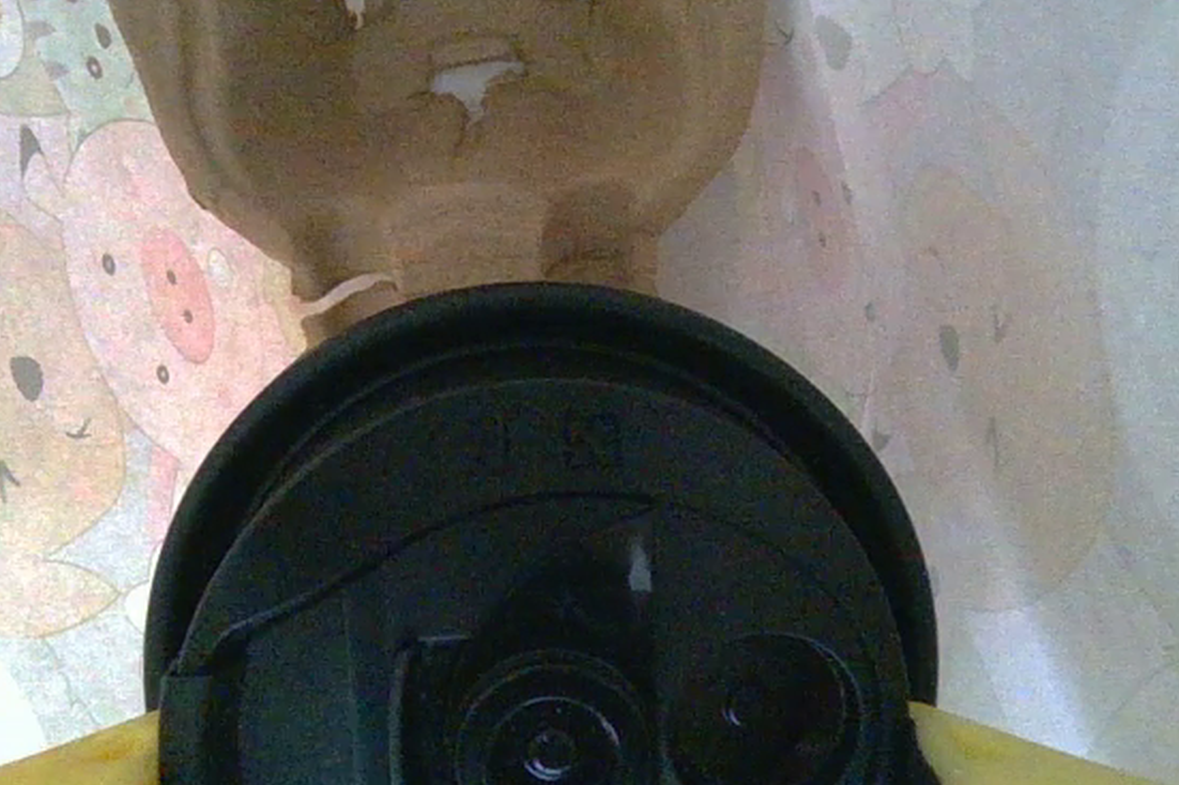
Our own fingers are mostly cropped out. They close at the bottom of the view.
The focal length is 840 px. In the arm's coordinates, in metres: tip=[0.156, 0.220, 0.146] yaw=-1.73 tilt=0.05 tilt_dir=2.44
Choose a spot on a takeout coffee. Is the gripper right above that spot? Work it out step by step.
Takeout coffee: at (538, 542)
Spot straight below the gripper: (540, 753)
Error right in the picture ≈ 0.000 m
Error up in the picture ≈ 0.028 m
Picture right, in the arm's axes = (cos(yaw), sin(yaw)) = (cos(-1.73), sin(-1.73)) = (-0.159, -0.987)
Picture up, in the arm's axes = (-sin(yaw), cos(yaw)) = (0.987, -0.159)
Move = error right × picture right + error up × picture up = 0.000 × (-0.159, -0.987) + 0.028 × (0.987, -0.159) = (0.028, -0.004) m
Goal = tip + move = (0.156, 0.220) + (0.028, -0.004) = (0.184, 0.216) m
Length of the move = √(0.028² + (-0.004)²) = 0.028 m
Lined up (within 0.02 m)? 0.028 ≥ 0.02, so no
